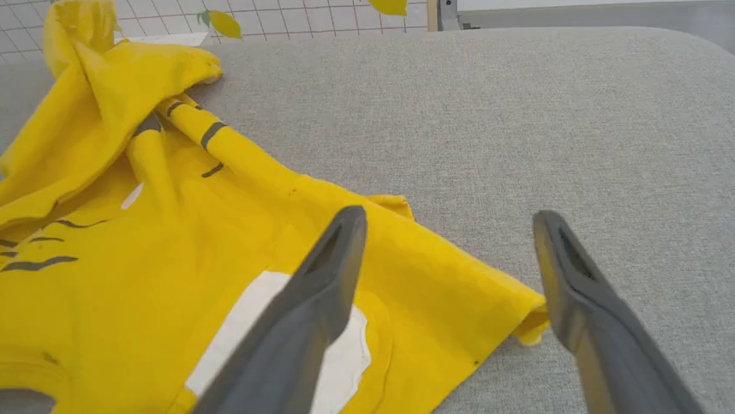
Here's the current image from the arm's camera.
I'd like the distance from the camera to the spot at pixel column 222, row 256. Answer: approximately 22.2 cm
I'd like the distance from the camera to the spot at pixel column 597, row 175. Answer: approximately 23.8 cm
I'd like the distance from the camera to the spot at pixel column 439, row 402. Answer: approximately 16.7 cm
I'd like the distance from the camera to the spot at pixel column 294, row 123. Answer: approximately 30.2 cm
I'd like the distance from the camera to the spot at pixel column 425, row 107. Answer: approximately 29.8 cm
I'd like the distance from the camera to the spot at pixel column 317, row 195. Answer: approximately 22.4 cm
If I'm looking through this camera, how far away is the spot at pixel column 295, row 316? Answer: approximately 7.6 cm
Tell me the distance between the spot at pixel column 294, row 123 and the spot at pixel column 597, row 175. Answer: approximately 20.3 cm
